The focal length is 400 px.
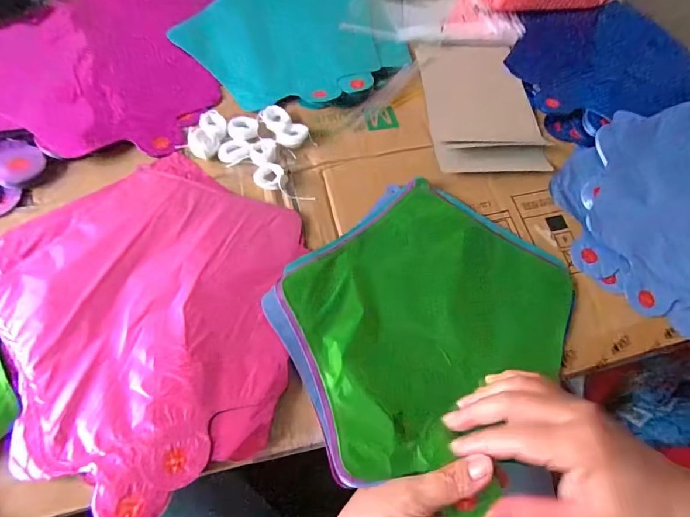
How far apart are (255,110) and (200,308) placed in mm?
220

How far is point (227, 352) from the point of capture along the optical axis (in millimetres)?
311

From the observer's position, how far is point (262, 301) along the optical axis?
33.0 centimetres

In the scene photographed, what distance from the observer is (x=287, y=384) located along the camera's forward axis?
30.6cm

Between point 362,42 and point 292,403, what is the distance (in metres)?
0.408

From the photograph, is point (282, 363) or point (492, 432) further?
point (282, 363)

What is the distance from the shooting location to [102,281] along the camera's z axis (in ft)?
1.104

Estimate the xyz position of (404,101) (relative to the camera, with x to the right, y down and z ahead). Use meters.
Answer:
(0.065, -0.171, 0.440)

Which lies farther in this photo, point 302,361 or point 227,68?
point 227,68

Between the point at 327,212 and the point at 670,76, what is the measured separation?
0.439 metres

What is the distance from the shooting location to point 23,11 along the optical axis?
1.731ft

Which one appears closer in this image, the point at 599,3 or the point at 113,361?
the point at 113,361

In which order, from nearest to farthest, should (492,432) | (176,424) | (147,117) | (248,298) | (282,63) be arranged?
(492,432), (176,424), (248,298), (147,117), (282,63)

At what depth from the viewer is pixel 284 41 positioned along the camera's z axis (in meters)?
0.481

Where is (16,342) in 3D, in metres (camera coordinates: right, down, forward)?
(-0.241, 0.062, 0.315)

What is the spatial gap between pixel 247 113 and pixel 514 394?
14.26 inches

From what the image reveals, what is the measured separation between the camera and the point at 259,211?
1.212 feet

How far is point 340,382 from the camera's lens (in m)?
0.303

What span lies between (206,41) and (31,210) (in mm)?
260

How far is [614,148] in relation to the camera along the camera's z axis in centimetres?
40.2

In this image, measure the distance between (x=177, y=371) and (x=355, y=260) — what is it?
16.1 centimetres

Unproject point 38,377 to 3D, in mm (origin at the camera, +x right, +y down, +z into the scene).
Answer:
(-217, 85, 303)

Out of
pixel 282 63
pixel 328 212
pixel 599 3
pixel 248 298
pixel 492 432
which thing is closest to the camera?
pixel 492 432
